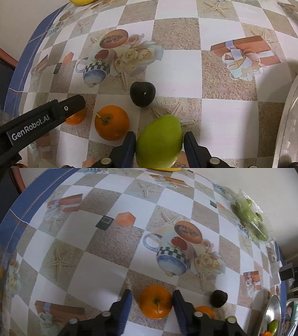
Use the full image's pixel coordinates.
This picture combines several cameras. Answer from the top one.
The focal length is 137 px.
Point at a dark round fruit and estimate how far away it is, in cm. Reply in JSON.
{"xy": [142, 94], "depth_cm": 13.2}
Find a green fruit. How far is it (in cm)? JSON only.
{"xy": [159, 143], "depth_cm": 10.1}
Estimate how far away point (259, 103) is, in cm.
12.0
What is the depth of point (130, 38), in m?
0.182
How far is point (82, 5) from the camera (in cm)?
27.1
